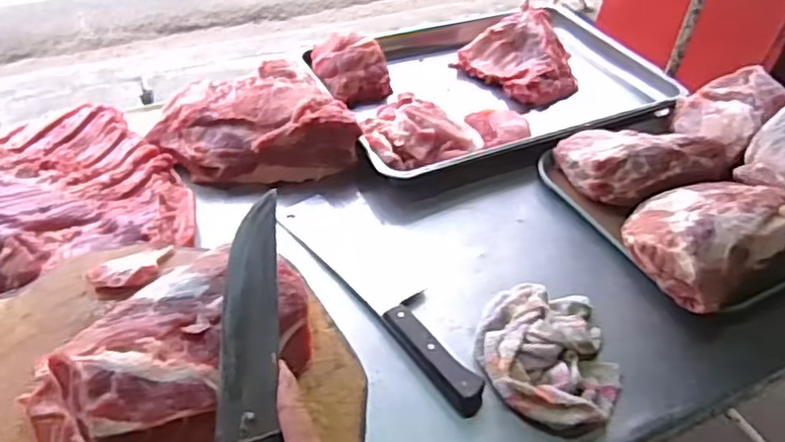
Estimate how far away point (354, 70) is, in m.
1.08
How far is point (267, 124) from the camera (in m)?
0.93
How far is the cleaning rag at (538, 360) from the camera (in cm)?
71.7
